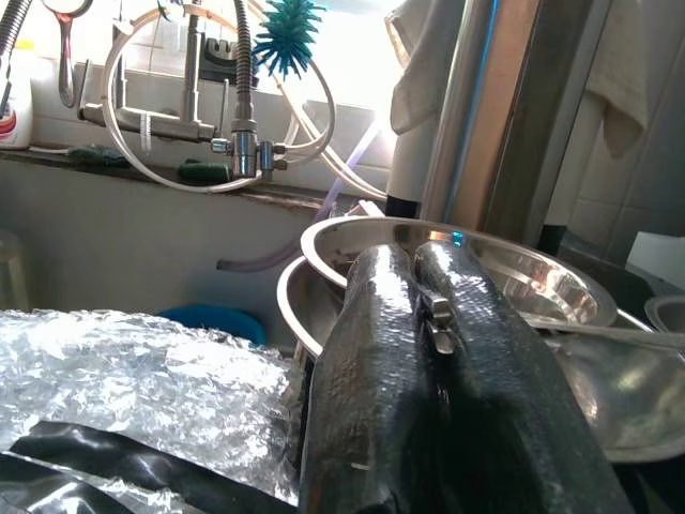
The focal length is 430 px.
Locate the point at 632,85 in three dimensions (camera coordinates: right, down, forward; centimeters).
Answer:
(28.7, -16.6, 42.5)

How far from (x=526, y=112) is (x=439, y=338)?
1.097 feet

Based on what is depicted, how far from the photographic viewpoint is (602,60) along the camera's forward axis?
41.2cm

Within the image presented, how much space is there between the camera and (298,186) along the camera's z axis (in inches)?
24.36

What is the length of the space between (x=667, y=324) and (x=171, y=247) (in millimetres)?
545

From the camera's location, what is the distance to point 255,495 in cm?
12.1

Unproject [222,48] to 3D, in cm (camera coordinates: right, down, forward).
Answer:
(-15.9, -26.4, 55.5)

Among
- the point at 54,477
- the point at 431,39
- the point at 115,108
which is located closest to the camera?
the point at 54,477

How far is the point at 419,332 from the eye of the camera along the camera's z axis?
0.209 feet

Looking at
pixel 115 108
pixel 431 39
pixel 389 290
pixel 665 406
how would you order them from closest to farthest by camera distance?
pixel 389 290 < pixel 665 406 < pixel 431 39 < pixel 115 108

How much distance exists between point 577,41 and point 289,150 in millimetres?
258

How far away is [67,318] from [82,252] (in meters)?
0.507

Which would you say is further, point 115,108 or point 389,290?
point 115,108

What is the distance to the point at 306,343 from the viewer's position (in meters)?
0.169

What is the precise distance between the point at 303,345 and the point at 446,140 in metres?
0.259

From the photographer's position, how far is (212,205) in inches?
22.31

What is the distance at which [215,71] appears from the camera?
0.564 m

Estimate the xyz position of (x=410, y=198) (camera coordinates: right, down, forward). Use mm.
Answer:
(74, -59, 479)

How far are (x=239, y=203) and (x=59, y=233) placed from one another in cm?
25.7

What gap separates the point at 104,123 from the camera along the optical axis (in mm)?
552

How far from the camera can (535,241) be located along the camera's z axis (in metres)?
0.380

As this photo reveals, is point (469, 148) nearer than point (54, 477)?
No

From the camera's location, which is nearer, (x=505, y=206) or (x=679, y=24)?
(x=505, y=206)
